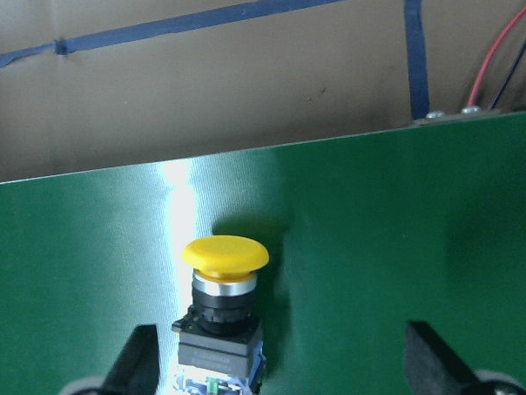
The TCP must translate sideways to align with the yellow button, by 2.3 cm to the left.
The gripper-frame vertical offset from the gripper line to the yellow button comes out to 2.5 cm up.
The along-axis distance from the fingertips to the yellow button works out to 1.9 cm.
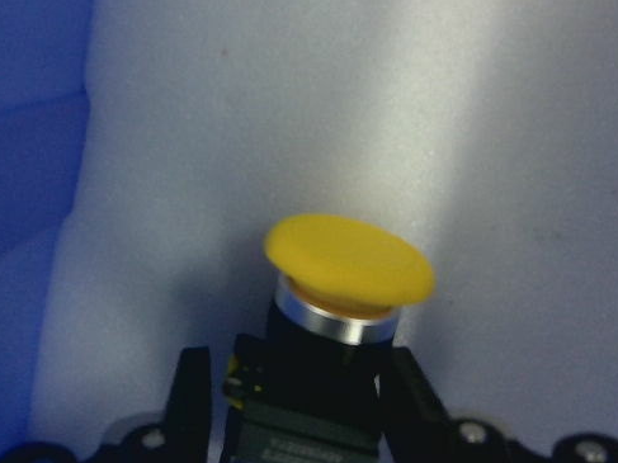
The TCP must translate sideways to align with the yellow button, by 0.9 cm to the right.
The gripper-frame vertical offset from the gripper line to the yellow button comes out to 3.9 cm up.
